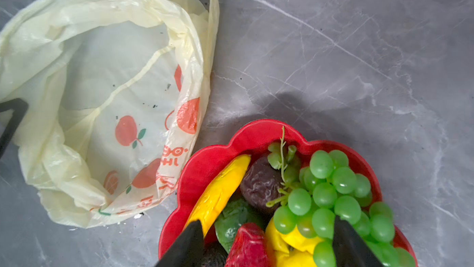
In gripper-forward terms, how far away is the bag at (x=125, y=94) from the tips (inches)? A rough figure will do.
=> Around 10 inches to go.
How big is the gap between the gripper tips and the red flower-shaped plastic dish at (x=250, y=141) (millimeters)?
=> The red flower-shaped plastic dish at (x=250, y=141) is 165 millimeters away.
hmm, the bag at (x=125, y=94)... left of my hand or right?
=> Pretty sure it's left.
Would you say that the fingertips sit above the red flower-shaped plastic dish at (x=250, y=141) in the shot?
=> No.
